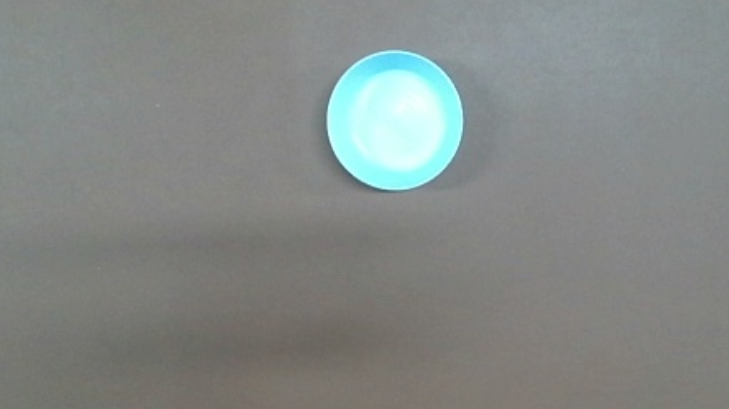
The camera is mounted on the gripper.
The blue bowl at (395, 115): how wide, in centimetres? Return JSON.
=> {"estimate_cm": 12.2}
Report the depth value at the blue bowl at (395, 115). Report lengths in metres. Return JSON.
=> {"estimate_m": 0.596}
